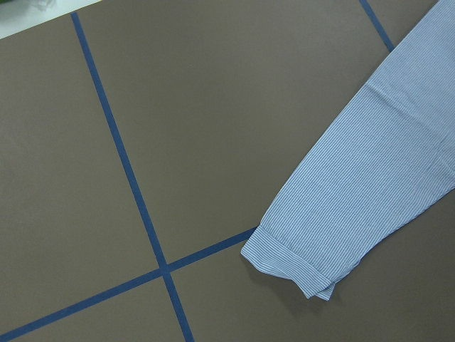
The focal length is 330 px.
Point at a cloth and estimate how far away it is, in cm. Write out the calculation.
Position in the image: (381, 164)
Edge pixels: (336, 118), (435, 201)
Size in the image = sqrt((435 - 336)**2 + (201 - 118)**2) = 129 px
Real size ~ 16.3 cm
Distance = focal length * real size / size in the image = 330 * 16.3 / 129 = 41.7 cm
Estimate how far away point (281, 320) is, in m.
0.394
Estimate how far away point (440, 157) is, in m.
0.431
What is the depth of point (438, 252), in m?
0.406
